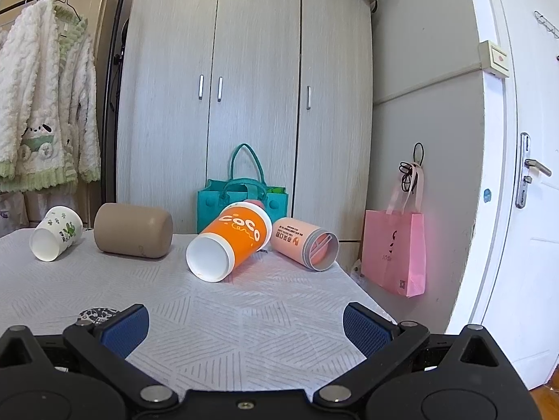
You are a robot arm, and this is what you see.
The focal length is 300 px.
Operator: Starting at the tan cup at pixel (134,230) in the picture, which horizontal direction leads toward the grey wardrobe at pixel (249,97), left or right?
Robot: right
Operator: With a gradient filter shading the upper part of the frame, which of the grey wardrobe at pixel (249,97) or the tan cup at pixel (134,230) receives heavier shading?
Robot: the grey wardrobe
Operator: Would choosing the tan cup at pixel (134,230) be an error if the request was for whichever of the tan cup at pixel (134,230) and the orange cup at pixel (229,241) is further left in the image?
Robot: no
